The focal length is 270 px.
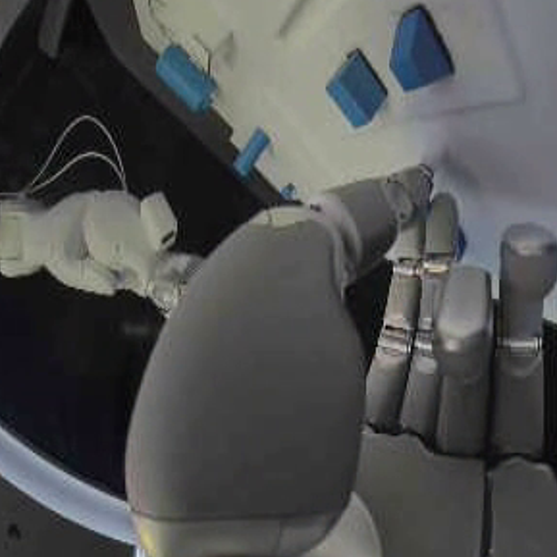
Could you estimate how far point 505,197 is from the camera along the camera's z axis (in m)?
0.086

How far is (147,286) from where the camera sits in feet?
1.029

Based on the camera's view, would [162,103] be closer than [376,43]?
No

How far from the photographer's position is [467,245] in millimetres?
139

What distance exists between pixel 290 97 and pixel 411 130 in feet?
0.291

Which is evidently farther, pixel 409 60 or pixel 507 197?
pixel 507 197

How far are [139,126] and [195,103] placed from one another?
40.6 cm

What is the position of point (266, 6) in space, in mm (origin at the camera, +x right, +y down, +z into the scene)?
(-12, -106, 102)

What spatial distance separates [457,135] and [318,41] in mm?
73

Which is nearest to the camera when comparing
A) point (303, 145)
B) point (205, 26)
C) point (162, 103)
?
point (205, 26)

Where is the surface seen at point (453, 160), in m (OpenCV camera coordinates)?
(0.081, -0.046, 0.098)

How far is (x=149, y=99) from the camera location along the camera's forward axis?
522 mm

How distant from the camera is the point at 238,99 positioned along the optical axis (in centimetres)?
22.6

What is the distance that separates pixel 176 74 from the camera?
218 mm

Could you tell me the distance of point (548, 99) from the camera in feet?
0.138

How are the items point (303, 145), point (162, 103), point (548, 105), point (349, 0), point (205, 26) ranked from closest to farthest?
point (548, 105), point (349, 0), point (205, 26), point (303, 145), point (162, 103)

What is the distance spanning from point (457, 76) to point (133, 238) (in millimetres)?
324

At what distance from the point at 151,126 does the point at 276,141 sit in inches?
18.20

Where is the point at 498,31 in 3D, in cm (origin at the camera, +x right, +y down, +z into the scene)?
(5.7, -5.7, 4.1)

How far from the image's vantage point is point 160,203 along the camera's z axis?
0.295m

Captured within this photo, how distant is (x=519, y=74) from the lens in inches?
1.79

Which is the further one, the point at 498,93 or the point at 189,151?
the point at 189,151
